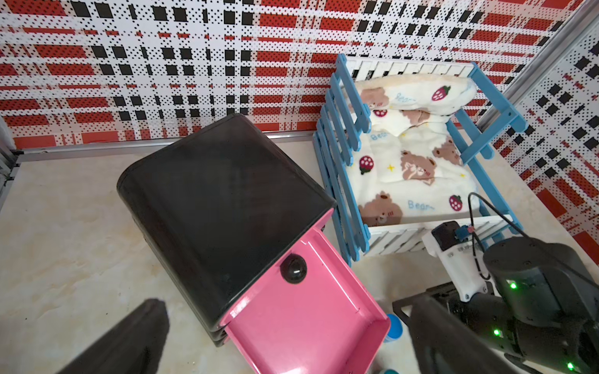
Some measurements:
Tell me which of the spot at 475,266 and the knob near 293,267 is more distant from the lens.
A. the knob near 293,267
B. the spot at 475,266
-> B.
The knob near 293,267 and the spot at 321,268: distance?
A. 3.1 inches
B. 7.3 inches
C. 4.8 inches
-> C.
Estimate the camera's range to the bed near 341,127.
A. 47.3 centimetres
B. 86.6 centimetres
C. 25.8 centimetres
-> A.
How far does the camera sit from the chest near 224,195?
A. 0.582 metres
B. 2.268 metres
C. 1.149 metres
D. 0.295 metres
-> D.
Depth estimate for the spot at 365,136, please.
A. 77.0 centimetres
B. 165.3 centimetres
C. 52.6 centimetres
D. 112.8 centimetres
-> C.
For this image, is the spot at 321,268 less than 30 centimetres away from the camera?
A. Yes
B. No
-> B.
